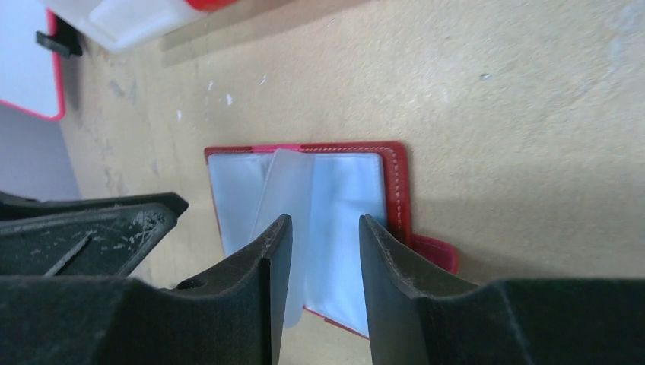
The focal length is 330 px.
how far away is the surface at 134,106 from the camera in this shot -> approximately 12.2 inches
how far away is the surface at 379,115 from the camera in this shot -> approximately 5.6 inches
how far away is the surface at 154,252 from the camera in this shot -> approximately 14.7 inches
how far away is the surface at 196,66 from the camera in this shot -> approximately 8.8 inches
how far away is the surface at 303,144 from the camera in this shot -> approximately 6.9 inches
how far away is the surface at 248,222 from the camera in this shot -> approximately 8.7 inches
